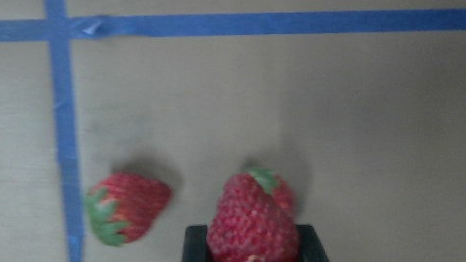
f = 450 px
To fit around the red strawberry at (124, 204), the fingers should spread 3.0 cm.
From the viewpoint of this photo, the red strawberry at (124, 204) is 19.3 cm away.
